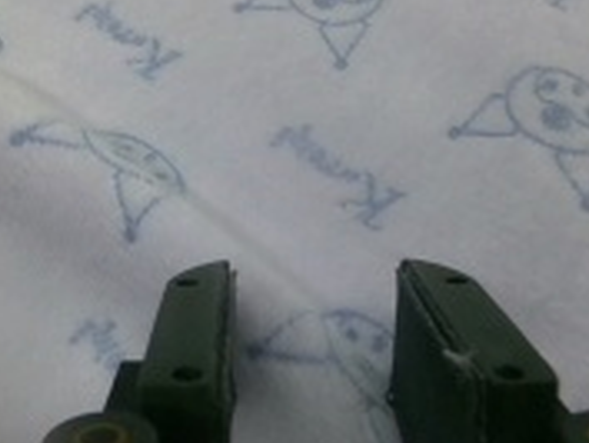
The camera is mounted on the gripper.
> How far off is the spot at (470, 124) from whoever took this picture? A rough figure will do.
Approx. 15 centimetres
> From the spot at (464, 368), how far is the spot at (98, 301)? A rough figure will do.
Approx. 7 centimetres
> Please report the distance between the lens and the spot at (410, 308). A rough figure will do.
Approx. 10 centimetres
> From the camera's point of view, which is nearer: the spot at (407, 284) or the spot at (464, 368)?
The spot at (464, 368)
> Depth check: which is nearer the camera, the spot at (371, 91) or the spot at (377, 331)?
The spot at (377, 331)
